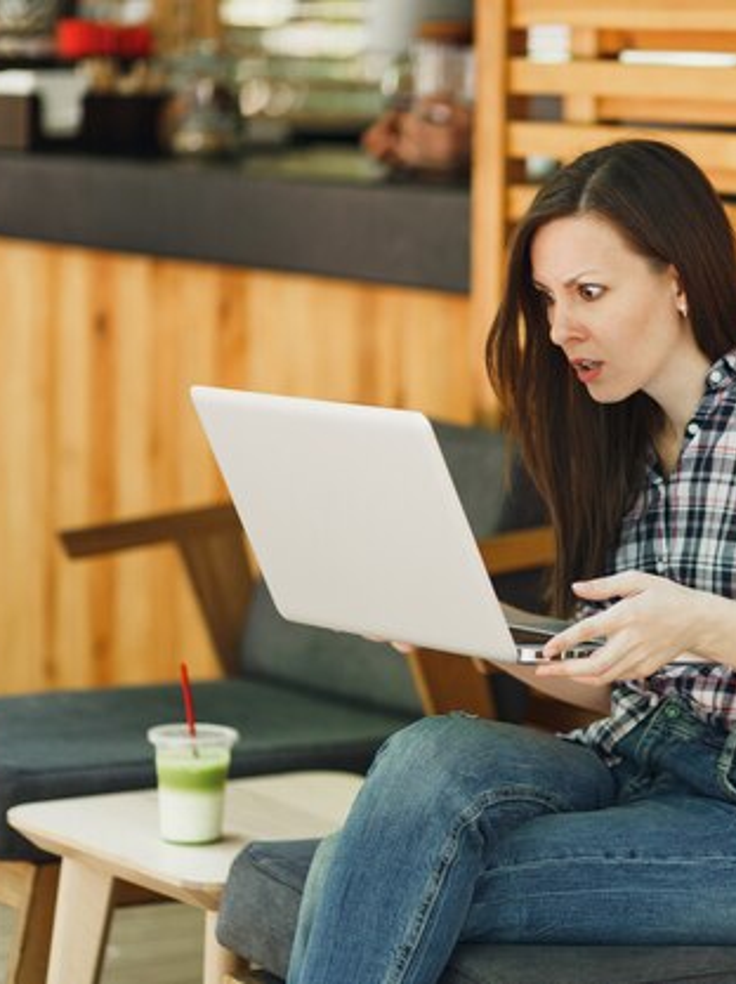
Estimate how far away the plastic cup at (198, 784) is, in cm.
388.7
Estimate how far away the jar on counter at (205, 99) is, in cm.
664.4
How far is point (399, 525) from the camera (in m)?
3.354
